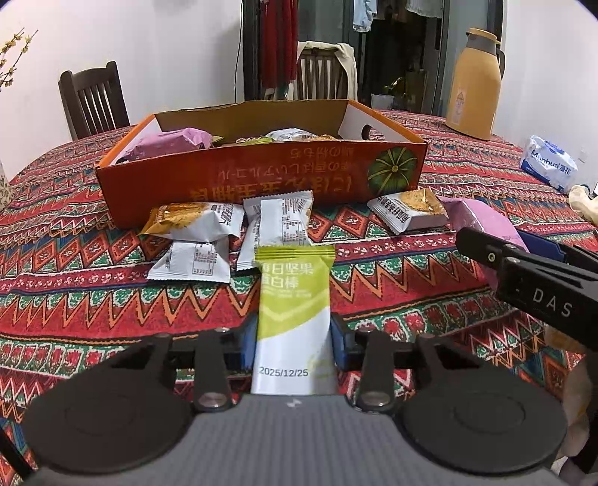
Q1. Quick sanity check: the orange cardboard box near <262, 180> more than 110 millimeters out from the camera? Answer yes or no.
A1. yes

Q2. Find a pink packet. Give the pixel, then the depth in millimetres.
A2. <168, 144>, 230 millimeters

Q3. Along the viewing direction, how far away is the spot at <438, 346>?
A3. 84 millimeters

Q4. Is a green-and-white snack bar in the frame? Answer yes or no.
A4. yes

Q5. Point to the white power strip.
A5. white power strip not visible

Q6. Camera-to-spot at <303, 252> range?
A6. 189 millimeters

